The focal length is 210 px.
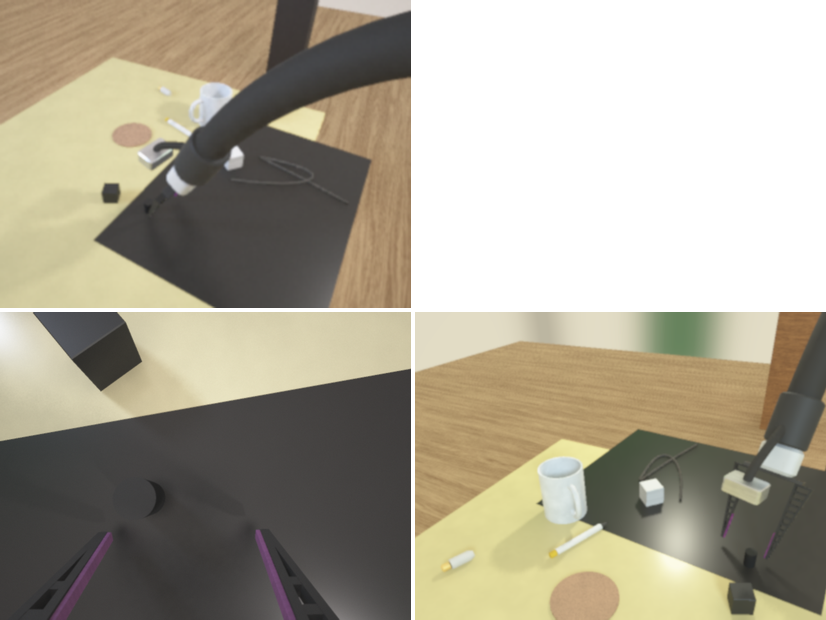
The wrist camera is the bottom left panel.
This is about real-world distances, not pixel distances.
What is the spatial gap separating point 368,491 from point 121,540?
0.14 meters

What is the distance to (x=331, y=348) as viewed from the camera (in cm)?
13.2

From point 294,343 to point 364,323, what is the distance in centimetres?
4.8

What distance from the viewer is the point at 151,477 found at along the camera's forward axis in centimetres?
11.6

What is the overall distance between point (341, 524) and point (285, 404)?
7.3 cm

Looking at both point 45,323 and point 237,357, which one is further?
point 237,357

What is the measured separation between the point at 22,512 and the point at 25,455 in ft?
0.10

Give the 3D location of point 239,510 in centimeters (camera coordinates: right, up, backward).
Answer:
(1.8, -2.4, -11.5)

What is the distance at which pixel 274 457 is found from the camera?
0.394 feet

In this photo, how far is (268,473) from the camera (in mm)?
119

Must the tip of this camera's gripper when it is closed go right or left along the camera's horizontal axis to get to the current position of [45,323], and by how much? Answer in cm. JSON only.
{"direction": "left", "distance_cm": 6.1}

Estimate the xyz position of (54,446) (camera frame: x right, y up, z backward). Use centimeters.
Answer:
(-8.2, 1.0, -11.7)

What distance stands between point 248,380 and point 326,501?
0.268ft

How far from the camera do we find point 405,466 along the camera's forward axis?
12.2 centimetres

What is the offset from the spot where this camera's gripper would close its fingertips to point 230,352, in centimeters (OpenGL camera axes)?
(2.5, 10.1, -2.7)

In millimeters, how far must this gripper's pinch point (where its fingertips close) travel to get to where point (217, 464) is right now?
41

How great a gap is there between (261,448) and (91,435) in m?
0.10

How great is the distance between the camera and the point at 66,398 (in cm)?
12.1

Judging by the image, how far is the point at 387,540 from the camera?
115 millimetres

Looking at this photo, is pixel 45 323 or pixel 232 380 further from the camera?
pixel 232 380

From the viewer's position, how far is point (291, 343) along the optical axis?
0.430 feet

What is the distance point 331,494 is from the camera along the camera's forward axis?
118 mm

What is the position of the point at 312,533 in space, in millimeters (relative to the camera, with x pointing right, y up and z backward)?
(57, -36, -115)
